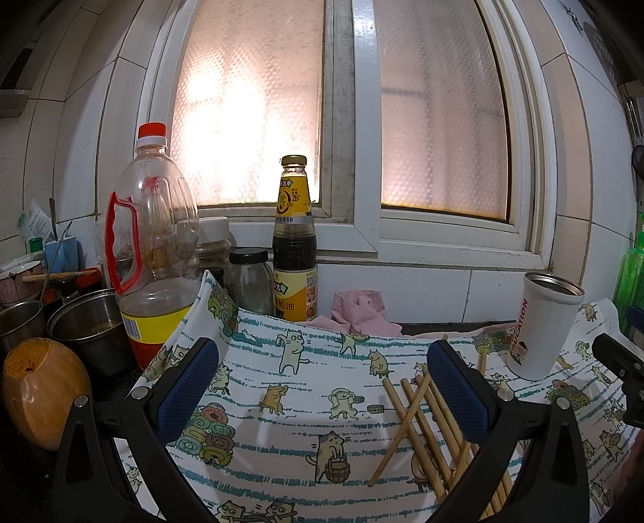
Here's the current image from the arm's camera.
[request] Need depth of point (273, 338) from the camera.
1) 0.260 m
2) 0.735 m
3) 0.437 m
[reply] 1
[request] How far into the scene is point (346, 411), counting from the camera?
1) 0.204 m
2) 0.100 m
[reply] 1
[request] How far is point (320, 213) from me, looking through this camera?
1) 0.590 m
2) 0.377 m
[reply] 2
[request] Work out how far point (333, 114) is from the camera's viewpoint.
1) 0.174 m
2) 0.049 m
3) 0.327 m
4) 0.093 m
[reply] 3
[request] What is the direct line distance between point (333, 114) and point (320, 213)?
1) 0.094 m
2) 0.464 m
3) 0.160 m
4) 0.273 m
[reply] 3
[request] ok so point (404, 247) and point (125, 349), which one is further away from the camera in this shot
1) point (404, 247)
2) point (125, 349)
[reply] 1
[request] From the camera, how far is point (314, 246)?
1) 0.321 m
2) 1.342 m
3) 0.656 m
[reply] 1
